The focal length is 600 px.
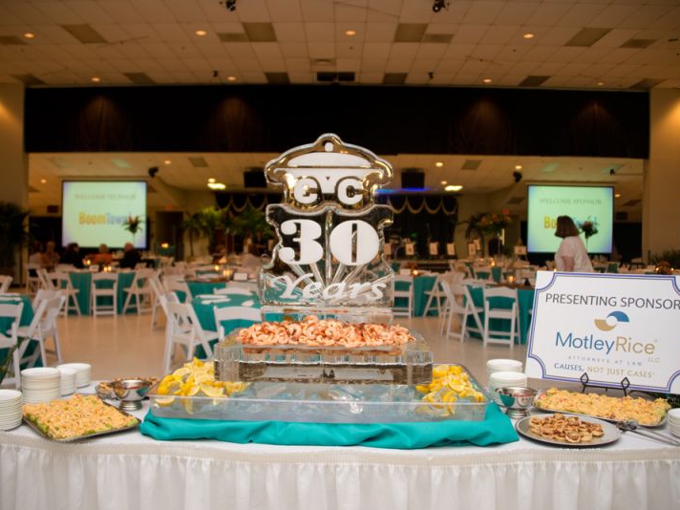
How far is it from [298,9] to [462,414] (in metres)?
8.17

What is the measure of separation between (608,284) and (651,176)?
12215 mm

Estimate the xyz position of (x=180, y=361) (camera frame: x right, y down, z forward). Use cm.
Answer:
(-169, 112, 635)

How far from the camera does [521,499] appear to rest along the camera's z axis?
5.73 feet

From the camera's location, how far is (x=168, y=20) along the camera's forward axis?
9.20m

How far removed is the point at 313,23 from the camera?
30.8ft

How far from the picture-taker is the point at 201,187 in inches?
786

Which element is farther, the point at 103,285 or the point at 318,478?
the point at 103,285

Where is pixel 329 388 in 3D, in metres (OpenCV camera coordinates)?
(-0.03, 0.42, 1.91)

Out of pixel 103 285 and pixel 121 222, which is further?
pixel 121 222

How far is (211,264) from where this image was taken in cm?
1328

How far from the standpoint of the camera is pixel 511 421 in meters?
1.96

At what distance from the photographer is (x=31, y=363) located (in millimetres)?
5457

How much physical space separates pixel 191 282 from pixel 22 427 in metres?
6.50

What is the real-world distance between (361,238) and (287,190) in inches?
13.5

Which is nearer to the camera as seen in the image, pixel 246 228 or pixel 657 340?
pixel 657 340

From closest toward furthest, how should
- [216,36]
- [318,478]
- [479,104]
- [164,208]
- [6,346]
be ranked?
[318,478] → [6,346] → [216,36] → [479,104] → [164,208]

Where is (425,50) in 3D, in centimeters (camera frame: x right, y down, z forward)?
(150, -358, 1053)

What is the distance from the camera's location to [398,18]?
9.13 meters

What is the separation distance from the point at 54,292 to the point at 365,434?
4817 millimetres

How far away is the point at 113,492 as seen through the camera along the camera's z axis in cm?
180

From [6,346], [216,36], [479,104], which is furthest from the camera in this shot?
[479,104]

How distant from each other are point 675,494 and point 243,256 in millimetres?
13030
